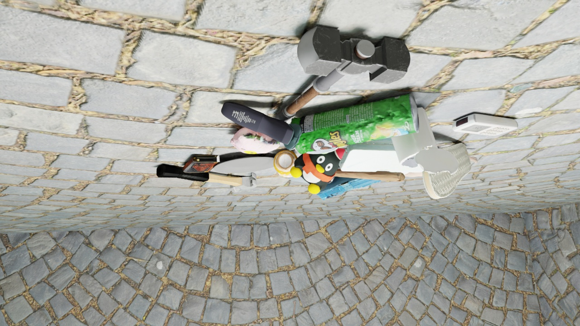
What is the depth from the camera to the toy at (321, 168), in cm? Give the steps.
Edge pixels: (290, 169), (338, 168)
Physical span parallel to the image plane ≈ 11.3 cm
Apparent span = √((338 - 290)² + (169 - 168)²) = 48 px
Focal length ≈ 420 px
Depth = focal length × physical span / apparent span = 420 × 11.3 / 48 = 98.9 cm
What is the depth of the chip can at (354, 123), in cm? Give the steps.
Edge pixels: (297, 142), (418, 116)
Physical span parallel to the image plane ≈ 22.2 cm
Apparent span = √((418 - 297)² + (142 - 116)²) = 124 px
Depth = focal length × physical span / apparent span = 420 × 22.2 / 124 = 75.2 cm
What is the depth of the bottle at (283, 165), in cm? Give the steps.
Edge pixels: (285, 149), (285, 177)
Physical span parallel to the image plane ≈ 7.1 cm
Apparent span = 177 - 149 = 28 px
Depth = focal length × physical span / apparent span = 420 × 7.1 / 28 = 106.5 cm
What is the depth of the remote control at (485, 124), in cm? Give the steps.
Edge pixels: (455, 121), (517, 128)
Physical span parallel to the image plane ≈ 13.1 cm
Apparent span = √((517 - 455)² + (128 - 121)²) = 62 px
Depth = focal length × physical span / apparent span = 420 × 13.1 / 62 = 88.7 cm
